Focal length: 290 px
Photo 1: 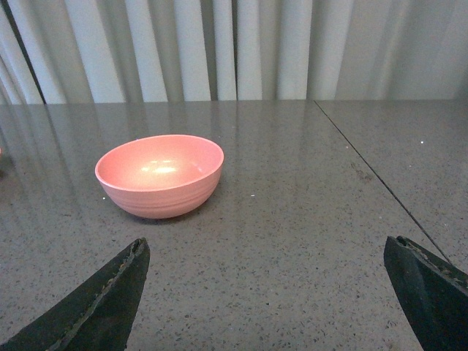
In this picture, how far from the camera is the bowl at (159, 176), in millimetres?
Approximately 377 mm
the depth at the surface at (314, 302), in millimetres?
Approximately 224 mm
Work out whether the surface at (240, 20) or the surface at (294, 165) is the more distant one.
The surface at (240, 20)
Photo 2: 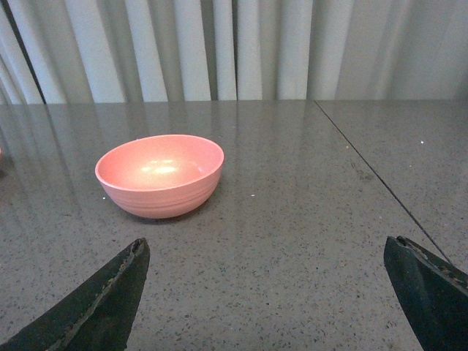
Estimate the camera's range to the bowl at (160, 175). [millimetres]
Approximately 378 mm
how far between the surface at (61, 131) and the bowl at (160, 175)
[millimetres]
Approximately 310 mm
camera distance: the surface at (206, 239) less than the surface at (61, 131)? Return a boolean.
True
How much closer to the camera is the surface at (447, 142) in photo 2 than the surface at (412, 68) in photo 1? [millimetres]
212 mm
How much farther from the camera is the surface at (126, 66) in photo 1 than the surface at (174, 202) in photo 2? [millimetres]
429 mm
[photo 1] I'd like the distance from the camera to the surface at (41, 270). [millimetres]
Approximately 253 mm
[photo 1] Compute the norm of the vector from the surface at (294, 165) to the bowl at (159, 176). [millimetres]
Approximately 188 mm
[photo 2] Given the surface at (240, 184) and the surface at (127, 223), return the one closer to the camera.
The surface at (127, 223)
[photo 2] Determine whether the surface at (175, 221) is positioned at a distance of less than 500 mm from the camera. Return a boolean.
True
